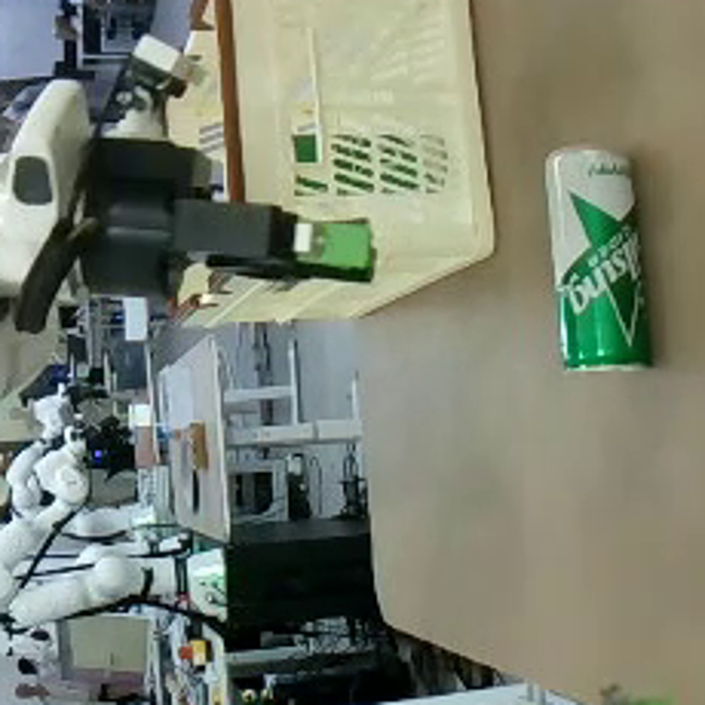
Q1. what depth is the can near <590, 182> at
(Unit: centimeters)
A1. 61.7 cm

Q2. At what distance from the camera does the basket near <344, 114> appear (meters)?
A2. 0.800 m

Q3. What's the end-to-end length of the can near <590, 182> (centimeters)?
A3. 13.1 cm

